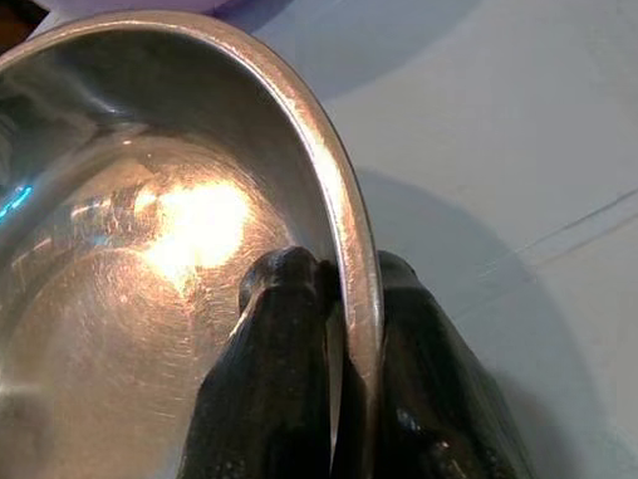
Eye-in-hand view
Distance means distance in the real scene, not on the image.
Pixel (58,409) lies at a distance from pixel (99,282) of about 3 centimetres.
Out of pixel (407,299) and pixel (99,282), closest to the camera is pixel (407,299).
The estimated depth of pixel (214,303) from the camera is 12 centimetres.
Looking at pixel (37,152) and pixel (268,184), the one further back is pixel (37,152).
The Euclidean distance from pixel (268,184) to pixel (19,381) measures 9 centimetres.
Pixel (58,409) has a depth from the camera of 13 centimetres.
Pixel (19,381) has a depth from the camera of 14 centimetres.
